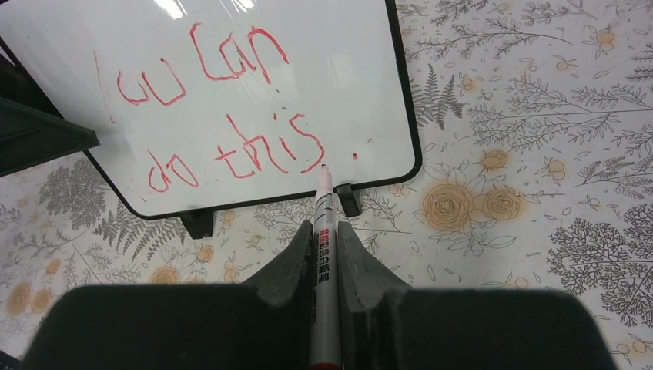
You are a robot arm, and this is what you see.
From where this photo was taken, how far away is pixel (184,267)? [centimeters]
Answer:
About 33.9cm.
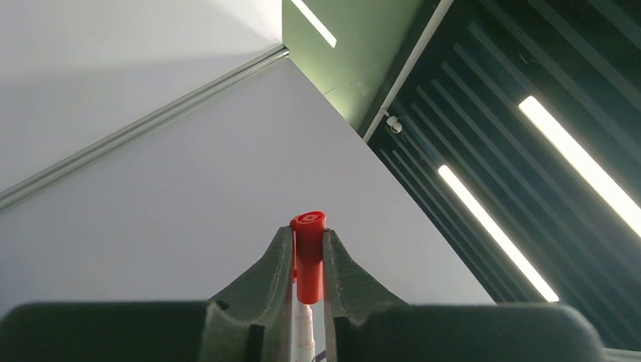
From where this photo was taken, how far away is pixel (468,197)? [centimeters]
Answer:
About 261.5cm.
